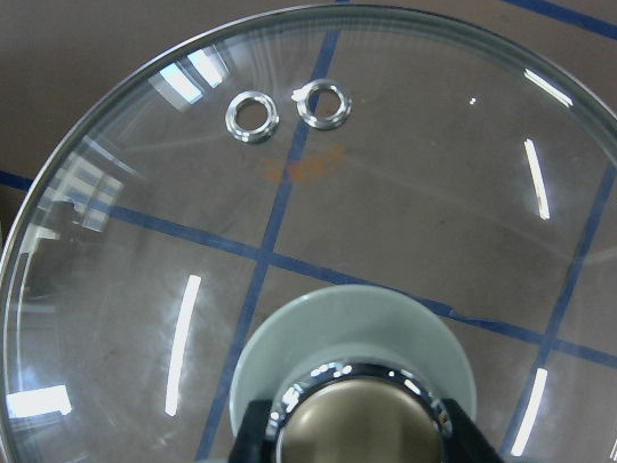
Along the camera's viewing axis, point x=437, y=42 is 17.8 centimeters out.
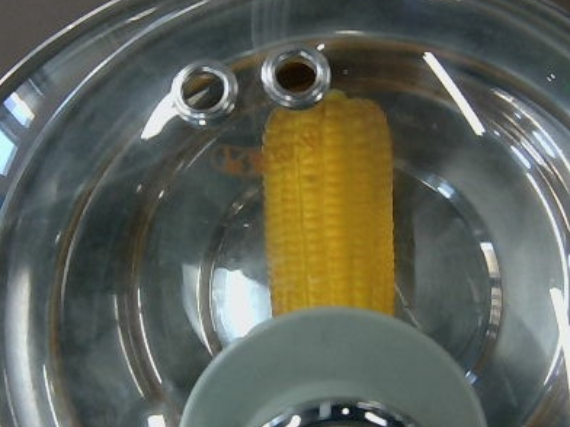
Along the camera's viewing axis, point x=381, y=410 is 13.4 centimeters out.
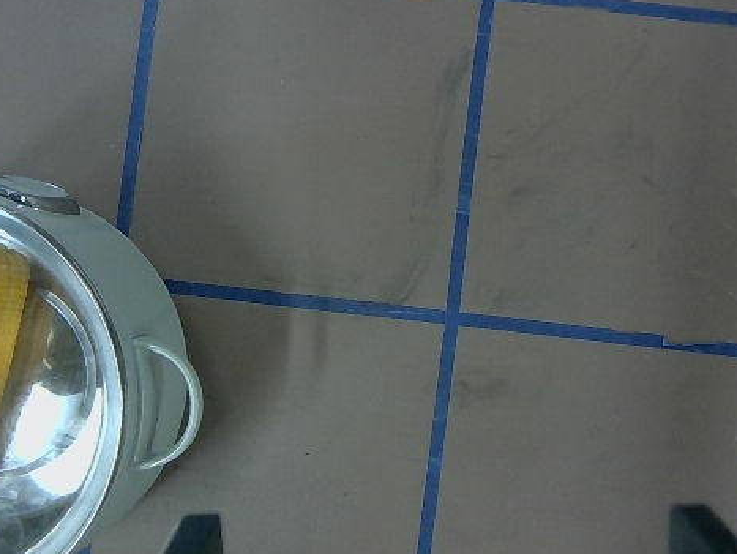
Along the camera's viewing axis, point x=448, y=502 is 53.1 centimeters out.
